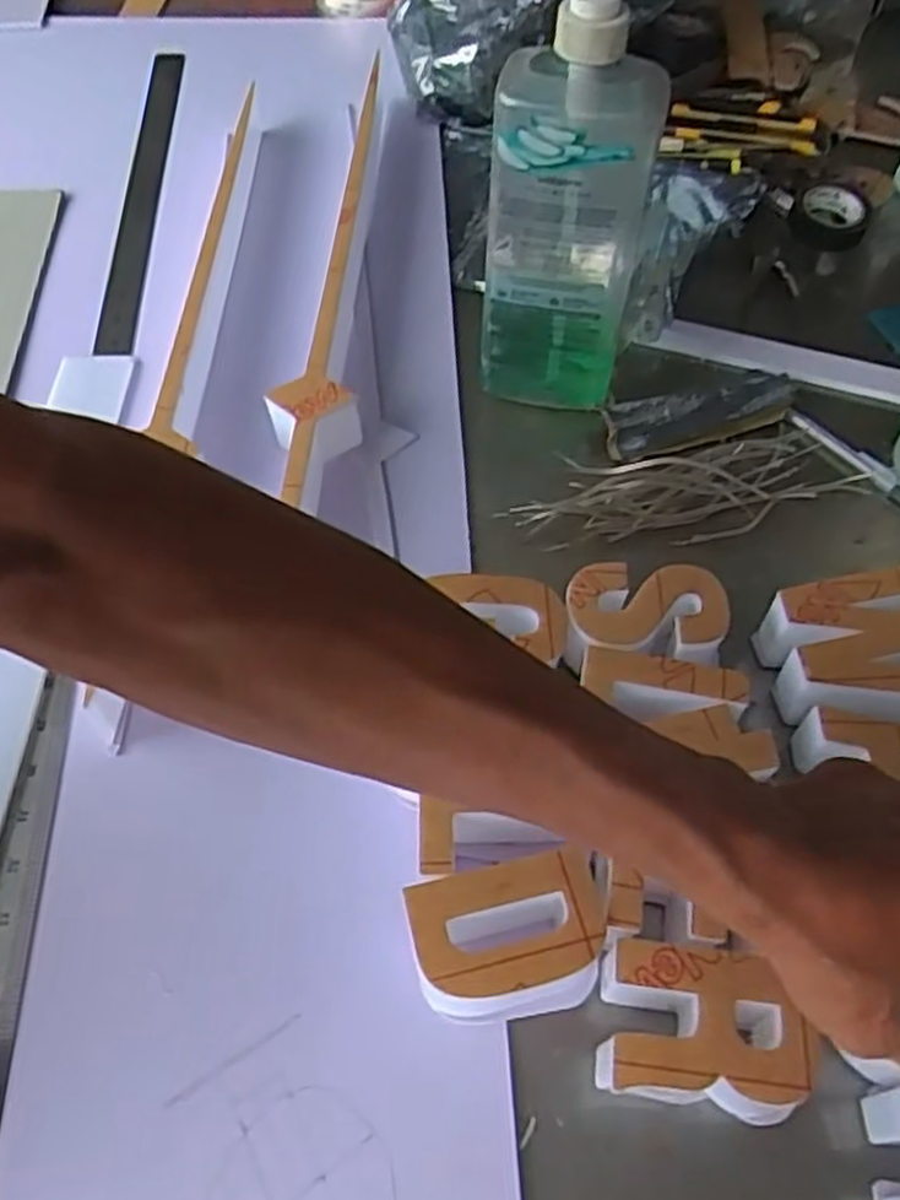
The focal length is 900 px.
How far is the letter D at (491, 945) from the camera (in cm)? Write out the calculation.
Edge pixels: (414, 958), (605, 920)
Actual size ≈ 8.7 cm
Apparent size = √((605 - 414)² + (958 - 920)²) = 195 px
Distance = focal length · actual size / apparent size = 900 · 8.7 / 195 = 40.2 cm
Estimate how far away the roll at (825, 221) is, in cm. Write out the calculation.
Edge pixels: (788, 216), (870, 216)
Actual size ≈ 6.5 cm
Apparent size = 870 - 788 = 82 px
Distance = focal length · actual size / apparent size = 900 · 6.5 / 82 = 71.3 cm
